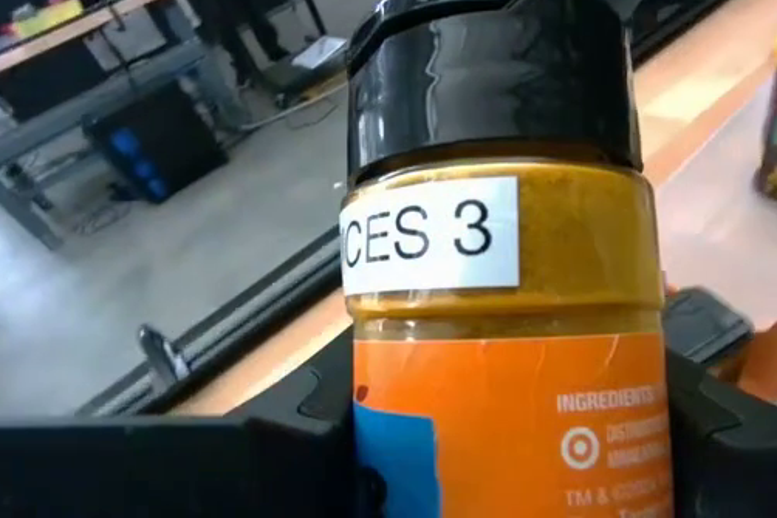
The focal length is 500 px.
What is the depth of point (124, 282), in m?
2.181
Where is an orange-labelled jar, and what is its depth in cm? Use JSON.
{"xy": [500, 271], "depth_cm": 5.4}
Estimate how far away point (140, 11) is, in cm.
265.8
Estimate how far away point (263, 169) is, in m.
2.578
